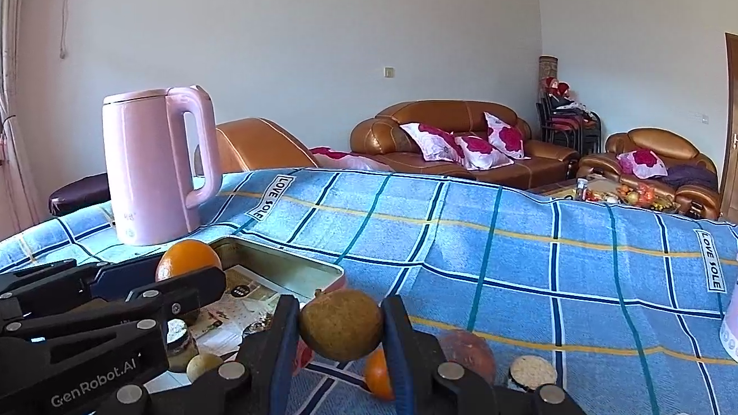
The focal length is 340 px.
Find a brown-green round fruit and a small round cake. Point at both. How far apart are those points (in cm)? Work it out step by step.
Brown-green round fruit: pixel (341, 324), depth ~ 10.4 cm
Small round cake: pixel (531, 372), depth ~ 16.8 cm
Offset in the image plane ~ 13.1 cm
Depth offset = 16.8 - 10.4 = 6.4 cm
Distance = sqrt(offset in the image plane**2 + depth offset**2) = sqrt(13.1**2 + 6.4**2) = 14.6 cm
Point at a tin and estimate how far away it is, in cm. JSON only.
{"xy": [299, 270], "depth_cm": 30.0}
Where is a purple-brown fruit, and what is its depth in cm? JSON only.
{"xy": [467, 354], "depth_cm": 17.4}
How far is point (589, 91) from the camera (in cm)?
309.7
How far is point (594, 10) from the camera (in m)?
2.681
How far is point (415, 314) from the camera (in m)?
0.274
